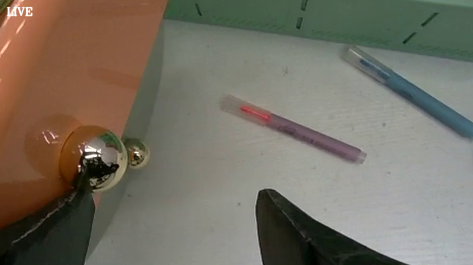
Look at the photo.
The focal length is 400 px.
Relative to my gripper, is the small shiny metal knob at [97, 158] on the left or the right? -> left
